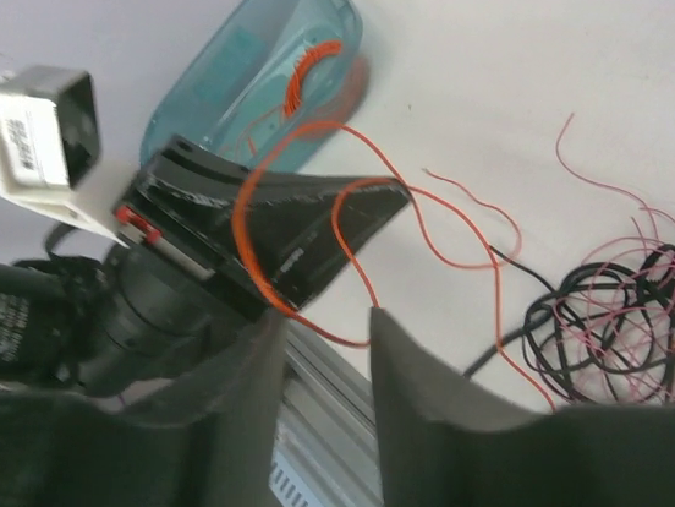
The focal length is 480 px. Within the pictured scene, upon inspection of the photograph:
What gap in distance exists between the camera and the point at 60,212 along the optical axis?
198 mm

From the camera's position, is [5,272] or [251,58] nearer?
[5,272]

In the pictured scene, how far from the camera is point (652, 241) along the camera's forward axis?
0.370 meters

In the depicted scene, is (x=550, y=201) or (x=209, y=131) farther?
(x=209, y=131)

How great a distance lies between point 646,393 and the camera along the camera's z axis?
34.4 cm

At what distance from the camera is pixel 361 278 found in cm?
51.9

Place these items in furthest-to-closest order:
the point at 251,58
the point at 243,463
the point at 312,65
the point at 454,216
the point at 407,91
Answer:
the point at 251,58 → the point at 312,65 → the point at 407,91 → the point at 454,216 → the point at 243,463

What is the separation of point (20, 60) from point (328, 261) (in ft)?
1.865

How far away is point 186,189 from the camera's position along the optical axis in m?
0.203

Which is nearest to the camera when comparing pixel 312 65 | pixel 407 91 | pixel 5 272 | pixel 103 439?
pixel 103 439

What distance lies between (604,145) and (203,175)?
0.350 m

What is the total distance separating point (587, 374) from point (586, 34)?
30.5 centimetres

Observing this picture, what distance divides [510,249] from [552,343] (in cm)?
9.0

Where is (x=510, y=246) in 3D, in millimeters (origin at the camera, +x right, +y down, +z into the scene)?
(156, -6, 433)

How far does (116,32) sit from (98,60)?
4.5 cm

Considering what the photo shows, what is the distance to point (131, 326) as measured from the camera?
0.235 metres

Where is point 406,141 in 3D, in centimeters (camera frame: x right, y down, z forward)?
(7.6, -12.4, 53.2)

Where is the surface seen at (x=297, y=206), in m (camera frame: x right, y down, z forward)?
(-0.019, -0.022, 0.222)

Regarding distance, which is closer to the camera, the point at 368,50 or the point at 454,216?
the point at 454,216

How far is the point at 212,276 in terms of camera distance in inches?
8.65

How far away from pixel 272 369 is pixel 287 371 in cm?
42.6

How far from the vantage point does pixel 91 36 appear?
61.7cm

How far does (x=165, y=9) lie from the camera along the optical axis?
0.662 metres
